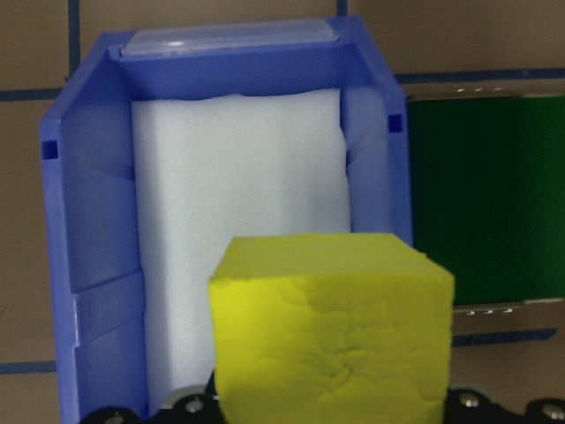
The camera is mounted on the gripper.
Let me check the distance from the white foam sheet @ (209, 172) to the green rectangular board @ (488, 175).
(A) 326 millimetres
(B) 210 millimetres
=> B
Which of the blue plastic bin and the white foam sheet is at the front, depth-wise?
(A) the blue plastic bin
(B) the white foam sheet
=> A
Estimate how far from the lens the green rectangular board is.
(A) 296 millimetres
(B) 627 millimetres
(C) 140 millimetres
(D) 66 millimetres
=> A
